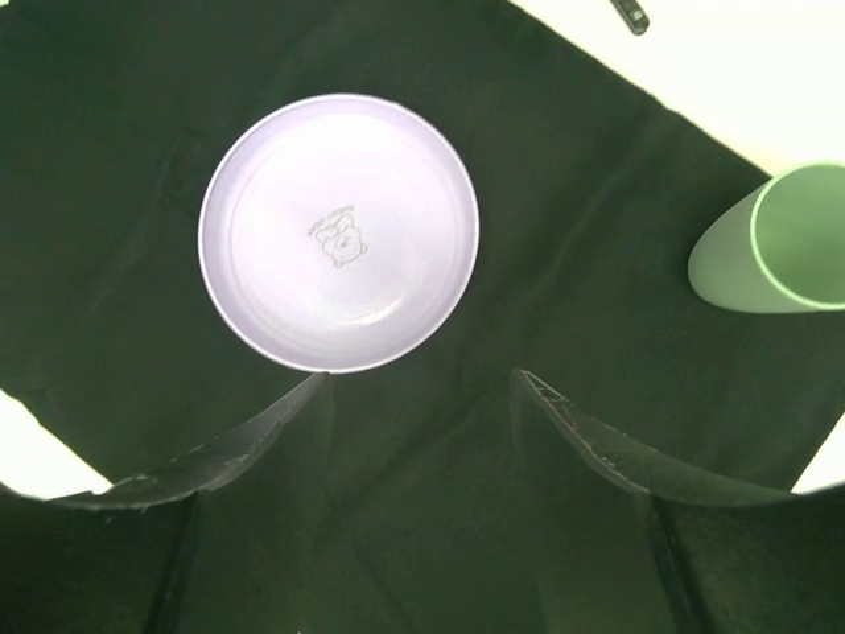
fingertips → the translucent green plastic cup = 0.24m.
